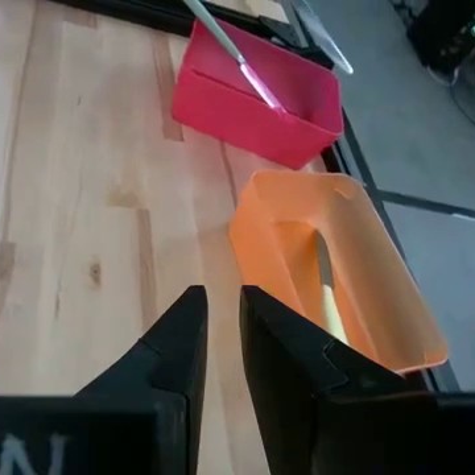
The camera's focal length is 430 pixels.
How far in the gripper's pointing direction does the orange bin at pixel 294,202 lie beyond the fingertips?
=> Still 314 mm.
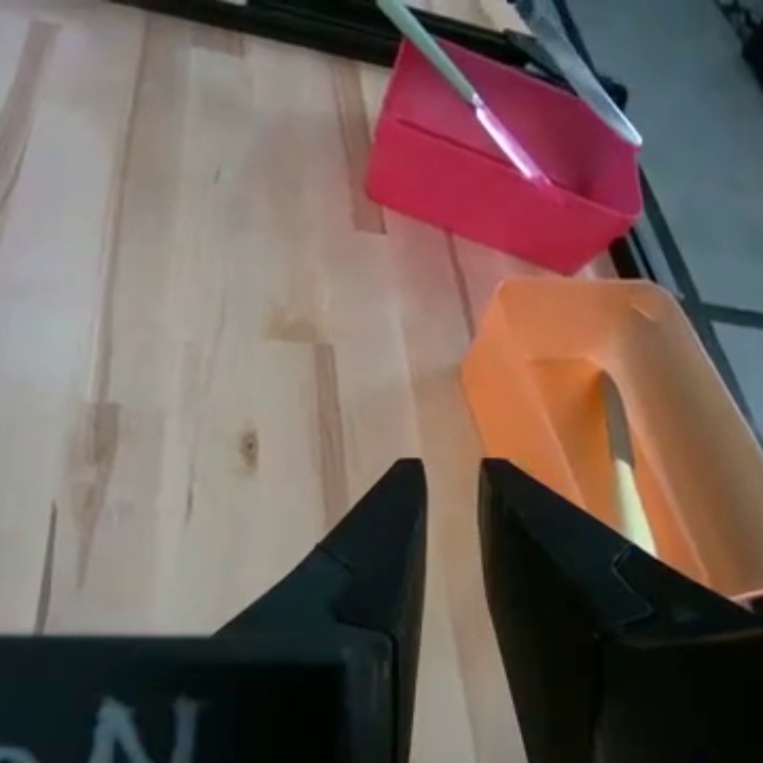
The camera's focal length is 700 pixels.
How far in the gripper's pointing direction does the orange bin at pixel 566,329 lie beyond the fingertips?
=> Still 315 mm.
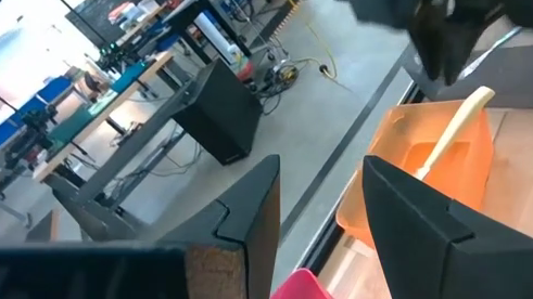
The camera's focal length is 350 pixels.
How far in the gripper's pointing direction does the grey bin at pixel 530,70 lie beyond the fingertips?
=> Still 287 mm.
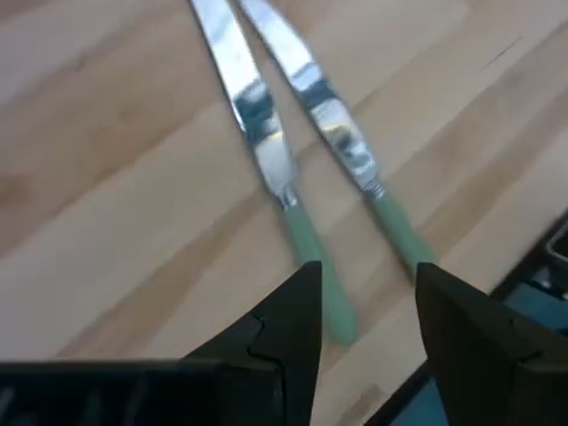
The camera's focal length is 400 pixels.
How far in the gripper's pointing direction does the green-handled knife at pixel 248,93 lie beyond the fingertips?
=> Still 89 mm.
